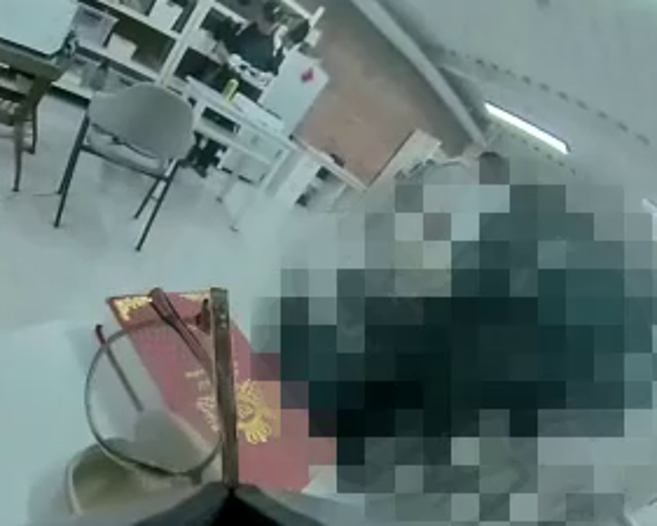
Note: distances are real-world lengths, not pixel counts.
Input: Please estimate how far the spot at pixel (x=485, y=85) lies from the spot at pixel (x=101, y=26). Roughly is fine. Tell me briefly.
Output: Looks like 4.2 m.
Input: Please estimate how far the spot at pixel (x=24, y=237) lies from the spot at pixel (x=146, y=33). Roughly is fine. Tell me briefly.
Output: Looks like 2.7 m.
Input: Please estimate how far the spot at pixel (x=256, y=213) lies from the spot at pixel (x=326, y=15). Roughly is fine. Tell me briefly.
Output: Looks like 2.7 m.
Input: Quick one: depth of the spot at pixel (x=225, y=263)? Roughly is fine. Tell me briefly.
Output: Around 2.2 m.
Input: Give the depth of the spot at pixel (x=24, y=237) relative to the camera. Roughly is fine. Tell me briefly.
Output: I'd say 1.2 m.
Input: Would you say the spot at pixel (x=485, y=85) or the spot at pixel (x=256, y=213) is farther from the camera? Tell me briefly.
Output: The more distant is the spot at pixel (x=485, y=85).
